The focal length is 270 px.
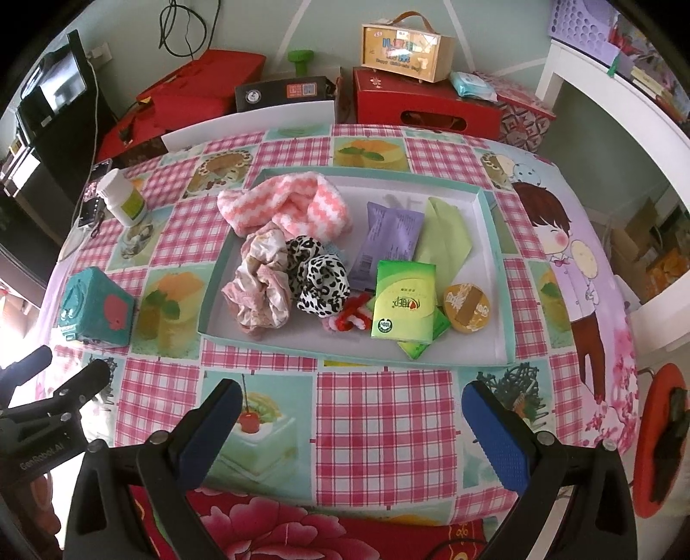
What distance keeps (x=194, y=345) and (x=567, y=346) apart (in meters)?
0.417

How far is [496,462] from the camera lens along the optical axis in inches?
2.69

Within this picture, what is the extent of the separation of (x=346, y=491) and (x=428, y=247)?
0.246 meters

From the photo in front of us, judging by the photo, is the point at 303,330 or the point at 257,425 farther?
the point at 303,330

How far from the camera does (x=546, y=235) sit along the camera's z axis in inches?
11.57

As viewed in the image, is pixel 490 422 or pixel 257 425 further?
pixel 257 425

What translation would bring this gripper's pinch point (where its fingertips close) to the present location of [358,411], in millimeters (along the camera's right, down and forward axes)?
(6, 56, 86)

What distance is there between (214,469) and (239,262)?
218mm

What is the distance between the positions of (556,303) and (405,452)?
0.246 meters

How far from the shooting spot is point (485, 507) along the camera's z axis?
0.168 m

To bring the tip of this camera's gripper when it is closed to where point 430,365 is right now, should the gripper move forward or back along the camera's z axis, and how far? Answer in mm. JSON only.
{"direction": "forward", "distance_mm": 85}

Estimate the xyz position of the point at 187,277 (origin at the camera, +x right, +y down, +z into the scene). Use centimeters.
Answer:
(-19.5, -3.2, 27.6)

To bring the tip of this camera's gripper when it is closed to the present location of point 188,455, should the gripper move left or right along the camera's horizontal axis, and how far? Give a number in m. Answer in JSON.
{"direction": "left", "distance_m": 0.050}

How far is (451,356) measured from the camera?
0.757 feet

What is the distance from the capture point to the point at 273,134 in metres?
0.393

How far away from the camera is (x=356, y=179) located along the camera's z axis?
1.035ft

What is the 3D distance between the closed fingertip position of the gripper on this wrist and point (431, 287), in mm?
107

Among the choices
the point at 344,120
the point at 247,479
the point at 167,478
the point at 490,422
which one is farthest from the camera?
the point at 344,120

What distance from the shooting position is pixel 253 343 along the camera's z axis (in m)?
0.239

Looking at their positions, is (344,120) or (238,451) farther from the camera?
(344,120)

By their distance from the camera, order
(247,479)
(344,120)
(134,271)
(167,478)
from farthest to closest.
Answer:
(344,120), (134,271), (247,479), (167,478)

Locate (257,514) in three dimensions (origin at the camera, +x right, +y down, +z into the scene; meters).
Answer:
(-0.074, 0.168, 0.152)

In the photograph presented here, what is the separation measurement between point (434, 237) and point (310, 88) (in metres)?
0.399

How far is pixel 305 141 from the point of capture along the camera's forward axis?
37.9cm

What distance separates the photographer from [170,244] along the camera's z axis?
302 mm

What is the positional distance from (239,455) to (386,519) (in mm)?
141

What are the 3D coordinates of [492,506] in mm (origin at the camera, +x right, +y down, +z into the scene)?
(134, 192, 167)
